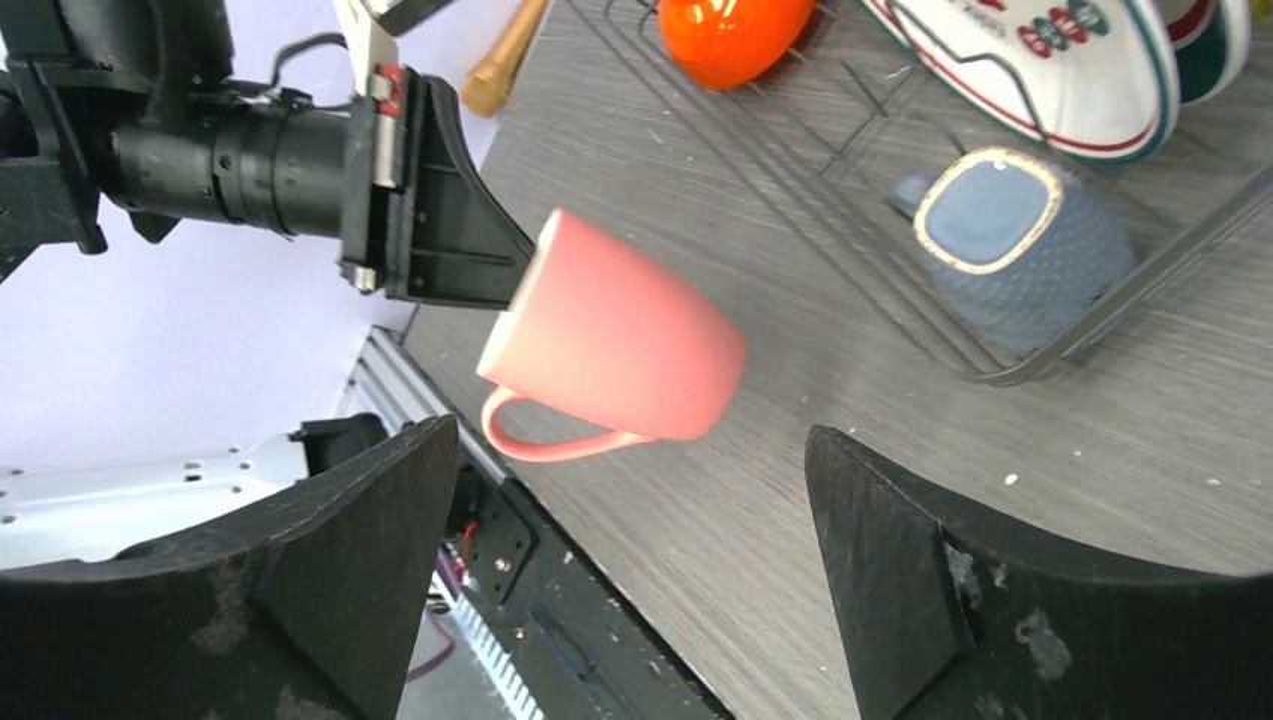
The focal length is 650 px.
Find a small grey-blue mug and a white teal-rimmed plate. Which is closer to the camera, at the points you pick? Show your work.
Small grey-blue mug: at (1023, 239), depth ≈ 21.1 cm
White teal-rimmed plate: at (1089, 53), depth ≈ 24.3 cm
Compare the depths: 21.1 < 24.3
Closer: small grey-blue mug
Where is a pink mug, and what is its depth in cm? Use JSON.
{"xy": [616, 348], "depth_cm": 26.6}
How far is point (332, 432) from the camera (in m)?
0.476
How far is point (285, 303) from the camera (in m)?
0.714
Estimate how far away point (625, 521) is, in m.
0.449
